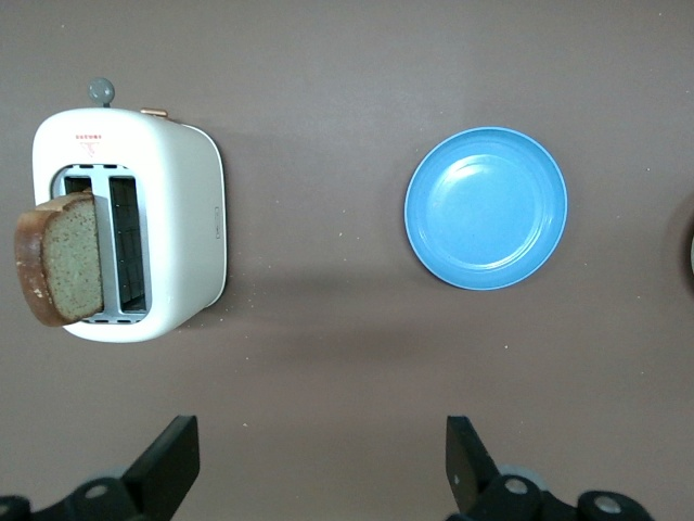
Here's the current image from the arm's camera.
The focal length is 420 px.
Operator: Say someone nudges the toaster straight away from the middle of the picture. Would it slide right or left?
Robot: left
Operator: For a narrow frame that holds only half the photo, right or left, which half should go in so the blue plate @ 485,201 is included?
Robot: right
Operator: Would the blue plate @ 485,201 have to move rightward in the picture to reach its centre?
Robot: no
Operator: If I poke the toaster on its left side, will it slide toward the centre of the photo?
Robot: yes
